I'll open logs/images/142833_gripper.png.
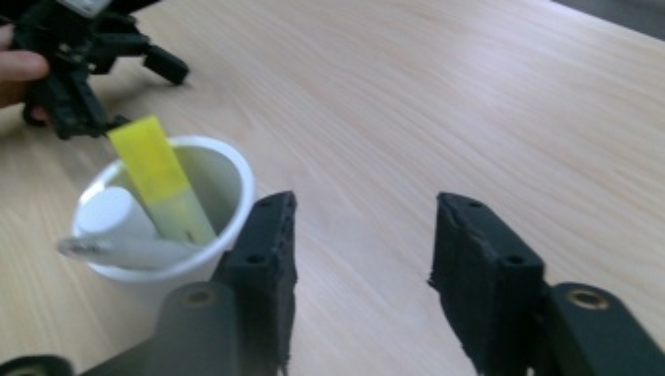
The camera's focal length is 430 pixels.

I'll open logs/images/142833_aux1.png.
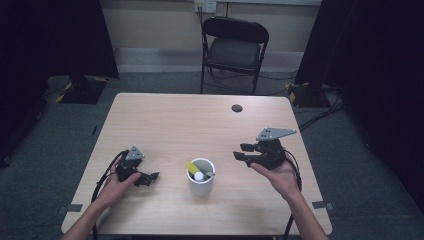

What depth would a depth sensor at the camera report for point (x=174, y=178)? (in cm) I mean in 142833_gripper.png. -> 21.6 cm.
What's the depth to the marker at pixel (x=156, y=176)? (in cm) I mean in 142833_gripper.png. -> 21.3 cm.
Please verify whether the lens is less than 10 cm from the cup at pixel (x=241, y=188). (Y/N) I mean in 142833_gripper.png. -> N.
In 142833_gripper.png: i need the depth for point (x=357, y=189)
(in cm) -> 31.9 cm.
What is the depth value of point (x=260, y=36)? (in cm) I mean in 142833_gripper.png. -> 46.9 cm.
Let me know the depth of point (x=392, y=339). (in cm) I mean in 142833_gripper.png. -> 24.5 cm.
